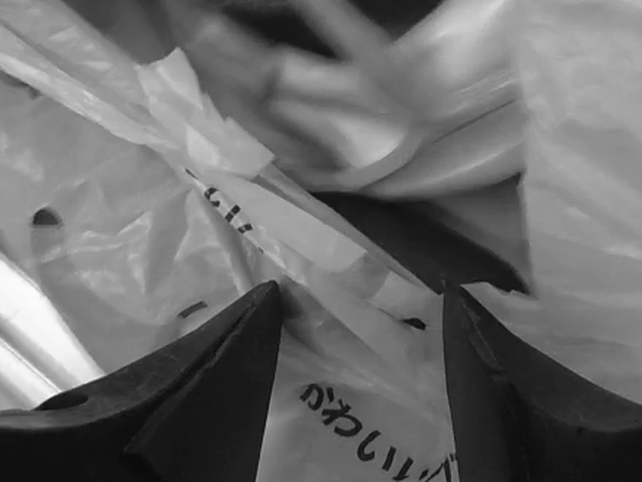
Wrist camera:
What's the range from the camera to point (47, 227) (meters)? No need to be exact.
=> 0.16
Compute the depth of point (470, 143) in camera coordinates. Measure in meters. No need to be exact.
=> 0.14
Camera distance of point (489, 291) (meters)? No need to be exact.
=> 0.15
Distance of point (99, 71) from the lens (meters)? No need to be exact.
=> 0.14
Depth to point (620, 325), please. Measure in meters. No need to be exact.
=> 0.15
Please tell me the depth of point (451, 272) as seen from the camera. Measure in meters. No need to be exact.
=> 0.16
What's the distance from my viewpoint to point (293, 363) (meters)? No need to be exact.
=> 0.15
